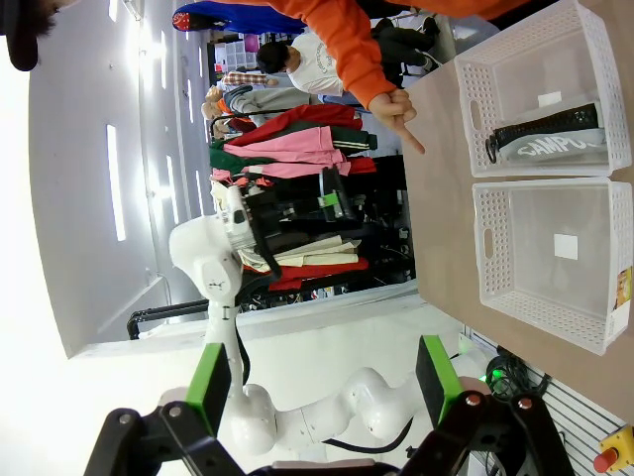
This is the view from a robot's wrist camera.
depth of the spot at pixel (74, 97)
(1) 1.13 m
(2) 2.11 m

2

Say whether the spot at pixel (103, 197) is located less than 1 m from the camera that shot this.
(1) No
(2) Yes

1

Can you tell if the spot at pixel (306, 310) is closer to the camera than the spot at pixel (380, 286)?
(1) Yes
(2) No

1

Depth check: which is nearer the camera, the spot at pixel (14, 302) or the spot at pixel (473, 140)?
(1) the spot at pixel (473, 140)
(2) the spot at pixel (14, 302)

1

I'm checking: the spot at pixel (105, 274) further than 3.3 m from the camera?
(1) Yes
(2) No

2

